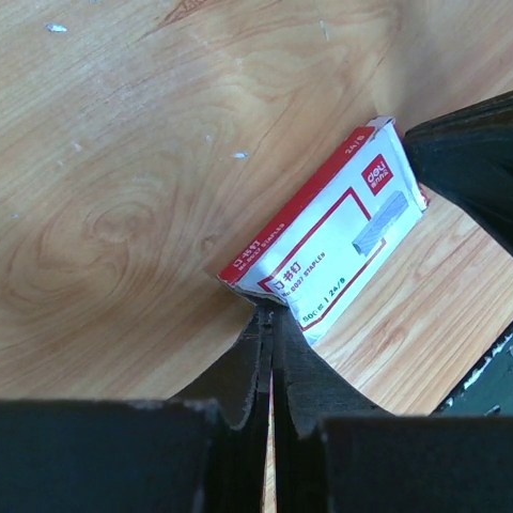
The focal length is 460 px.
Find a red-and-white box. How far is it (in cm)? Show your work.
Position in the image: (309, 262)
Endpoints: (275, 300), (406, 160)
Size in the image = √((406 − 275)² + (300 − 160)²) = 192 px
Real size ≈ 6.4 cm
Distance = focal length × real size / size in the image = 460 × 6.4 / 192 = 15.3 cm
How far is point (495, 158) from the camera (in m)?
0.132
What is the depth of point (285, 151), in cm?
14.1
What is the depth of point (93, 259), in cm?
12.0
